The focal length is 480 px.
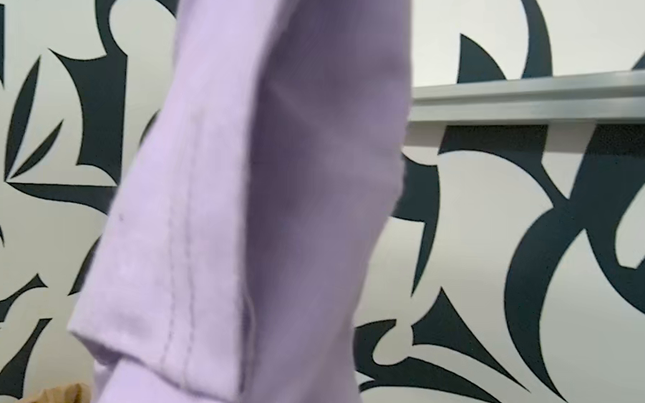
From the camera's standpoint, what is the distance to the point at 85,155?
58.5 cm

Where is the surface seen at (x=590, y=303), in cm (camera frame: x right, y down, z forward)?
(20.4, 8.0, 42.3)

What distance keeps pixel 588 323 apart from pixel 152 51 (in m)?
0.56

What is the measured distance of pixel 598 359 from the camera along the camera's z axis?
1.365 feet

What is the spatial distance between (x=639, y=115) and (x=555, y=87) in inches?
2.24

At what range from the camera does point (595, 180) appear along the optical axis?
0.43 m

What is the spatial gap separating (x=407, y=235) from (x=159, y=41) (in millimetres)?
398

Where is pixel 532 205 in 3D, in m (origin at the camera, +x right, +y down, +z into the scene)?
(0.171, 0.008, 0.458)

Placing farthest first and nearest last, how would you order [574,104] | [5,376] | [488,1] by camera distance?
[5,376]
[488,1]
[574,104]

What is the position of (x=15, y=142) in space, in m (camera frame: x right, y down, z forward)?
(-0.361, -0.067, 0.523)

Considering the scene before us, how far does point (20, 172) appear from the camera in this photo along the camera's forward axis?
529 millimetres

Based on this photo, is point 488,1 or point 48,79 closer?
point 488,1

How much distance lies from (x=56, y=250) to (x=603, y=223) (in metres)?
0.57

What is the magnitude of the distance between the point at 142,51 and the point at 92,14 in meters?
0.07

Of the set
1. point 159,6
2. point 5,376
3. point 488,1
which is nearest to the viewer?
point 488,1

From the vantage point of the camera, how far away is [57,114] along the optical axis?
555mm

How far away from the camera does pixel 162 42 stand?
0.65 metres

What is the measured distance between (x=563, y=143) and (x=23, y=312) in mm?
597

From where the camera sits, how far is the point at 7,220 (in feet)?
1.71

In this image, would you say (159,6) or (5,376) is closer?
(5,376)

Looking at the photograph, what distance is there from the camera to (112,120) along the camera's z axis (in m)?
0.61

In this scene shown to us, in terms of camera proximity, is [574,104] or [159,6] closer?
[574,104]

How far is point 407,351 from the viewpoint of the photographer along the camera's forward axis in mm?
525
